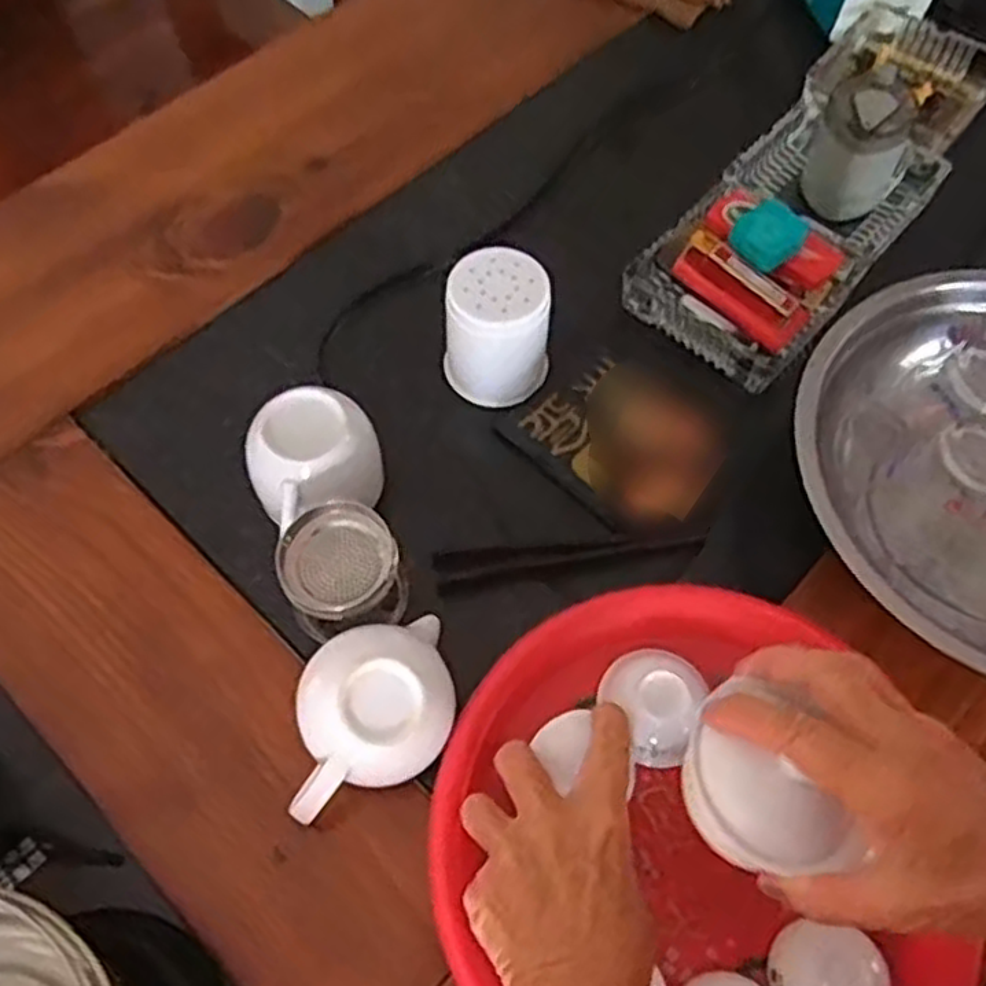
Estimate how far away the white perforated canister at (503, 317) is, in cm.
57.9
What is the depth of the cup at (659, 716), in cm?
48.2
